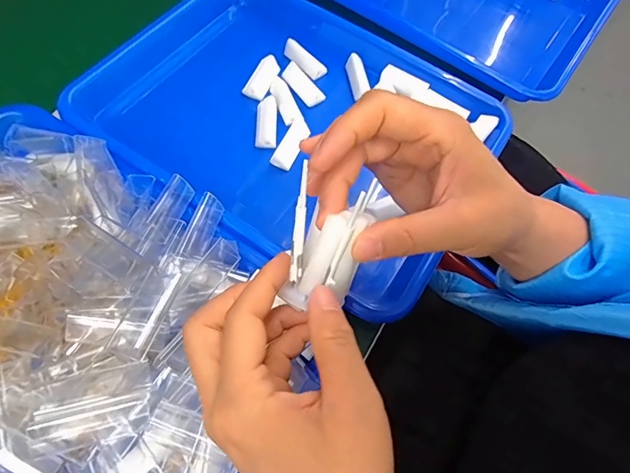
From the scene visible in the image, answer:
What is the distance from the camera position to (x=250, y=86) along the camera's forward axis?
38.7 centimetres

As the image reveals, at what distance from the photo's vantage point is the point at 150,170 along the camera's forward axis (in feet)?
1.061

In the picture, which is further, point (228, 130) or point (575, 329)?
point (228, 130)

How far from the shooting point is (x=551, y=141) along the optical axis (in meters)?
1.852

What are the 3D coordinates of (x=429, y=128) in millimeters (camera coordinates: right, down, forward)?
(54, -51, 197)

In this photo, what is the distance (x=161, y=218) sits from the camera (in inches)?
12.06

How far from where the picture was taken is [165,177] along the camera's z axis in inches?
12.67

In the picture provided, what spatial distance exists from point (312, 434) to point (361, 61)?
35.6 centimetres

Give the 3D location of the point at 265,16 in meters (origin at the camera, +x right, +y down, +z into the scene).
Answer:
(-0.050, -0.223, 0.426)

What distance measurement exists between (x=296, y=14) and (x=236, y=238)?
0.258 metres

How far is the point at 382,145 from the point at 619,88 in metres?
1.930

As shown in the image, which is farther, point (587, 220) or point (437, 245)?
point (587, 220)

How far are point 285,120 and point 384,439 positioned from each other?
0.288 meters

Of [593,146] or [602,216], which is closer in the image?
[602,216]

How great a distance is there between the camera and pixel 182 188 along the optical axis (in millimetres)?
312

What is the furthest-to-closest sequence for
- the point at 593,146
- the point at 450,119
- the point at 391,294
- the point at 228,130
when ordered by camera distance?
the point at 593,146
the point at 228,130
the point at 391,294
the point at 450,119

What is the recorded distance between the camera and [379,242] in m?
0.203

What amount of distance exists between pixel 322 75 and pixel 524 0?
339 millimetres

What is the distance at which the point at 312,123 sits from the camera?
1.273ft

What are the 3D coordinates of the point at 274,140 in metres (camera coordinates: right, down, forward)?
(-0.036, -0.084, 0.368)

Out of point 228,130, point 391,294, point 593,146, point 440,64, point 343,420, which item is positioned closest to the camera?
point 343,420

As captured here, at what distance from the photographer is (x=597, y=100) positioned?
167.5cm

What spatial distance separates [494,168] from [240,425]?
16.7 cm
